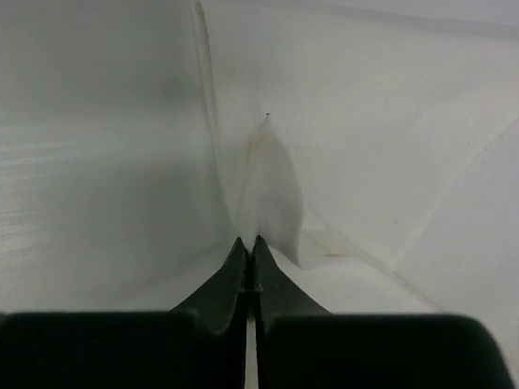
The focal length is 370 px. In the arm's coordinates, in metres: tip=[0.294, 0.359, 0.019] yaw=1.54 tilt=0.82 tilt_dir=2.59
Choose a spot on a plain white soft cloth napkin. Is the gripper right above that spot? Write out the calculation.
Plain white soft cloth napkin: pixel (414, 126)
Going straight down, the gripper lands at: (239, 239)
Offset right in the image ≈ 0.103 m
Offset up in the image ≈ 0.048 m
Image right, in the arm's axes = (cos(yaw), sin(yaw)) = (cos(1.54), sin(1.54)) = (0.031, 1.000)
Image up, in the arm's axes = (-sin(yaw), cos(yaw)) = (-1.000, 0.031)
Move = offset right · image right + offset up · image up = 0.103 · (0.031, 1.000) + 0.048 · (-1.000, 0.031) = (-0.045, 0.104) m
Goal = tip + move = (0.294, 0.359) + (-0.045, 0.104) = (0.249, 0.463) m
Length of the move = √((-0.045)² + 0.104²) = 0.113 m
Lined up (within 0.02 m)? 0.113 ≥ 0.02, so no
